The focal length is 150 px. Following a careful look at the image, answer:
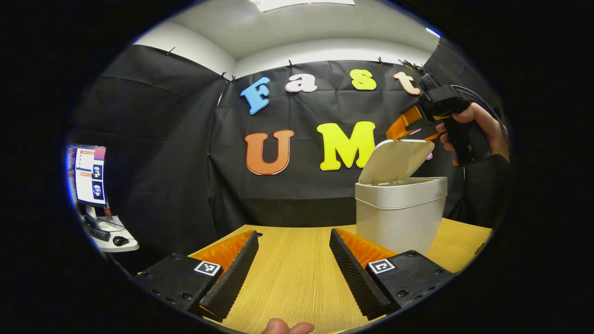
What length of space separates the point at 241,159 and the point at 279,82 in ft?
2.20

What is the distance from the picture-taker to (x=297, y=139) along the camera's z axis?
823mm

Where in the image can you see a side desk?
[116, 241]

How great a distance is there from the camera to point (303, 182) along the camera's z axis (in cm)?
77.1

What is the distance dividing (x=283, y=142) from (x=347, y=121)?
39.8cm

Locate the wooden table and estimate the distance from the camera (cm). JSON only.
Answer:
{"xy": [287, 273], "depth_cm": 30.0}

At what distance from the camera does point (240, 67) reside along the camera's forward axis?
111.7 centimetres

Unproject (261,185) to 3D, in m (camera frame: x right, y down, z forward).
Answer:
(-0.192, 0.100, 0.806)

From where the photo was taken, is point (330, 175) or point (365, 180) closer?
point (365, 180)

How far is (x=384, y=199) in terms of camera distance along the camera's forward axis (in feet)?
0.72

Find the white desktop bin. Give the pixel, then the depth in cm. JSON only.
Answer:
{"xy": [399, 208], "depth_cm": 20.1}

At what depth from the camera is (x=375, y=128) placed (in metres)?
0.74

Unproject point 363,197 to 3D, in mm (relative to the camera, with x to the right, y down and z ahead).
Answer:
(158, 74, 316)

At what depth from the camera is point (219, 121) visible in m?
0.87

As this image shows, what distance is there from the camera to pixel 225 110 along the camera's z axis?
0.88 meters

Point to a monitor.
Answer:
(90,173)

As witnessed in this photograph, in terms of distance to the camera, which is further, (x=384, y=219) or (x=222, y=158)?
(x=222, y=158)

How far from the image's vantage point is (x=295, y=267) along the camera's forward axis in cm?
33.3

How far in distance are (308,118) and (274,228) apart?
707 mm

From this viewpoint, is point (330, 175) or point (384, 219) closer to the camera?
point (384, 219)

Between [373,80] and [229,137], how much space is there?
111.5cm
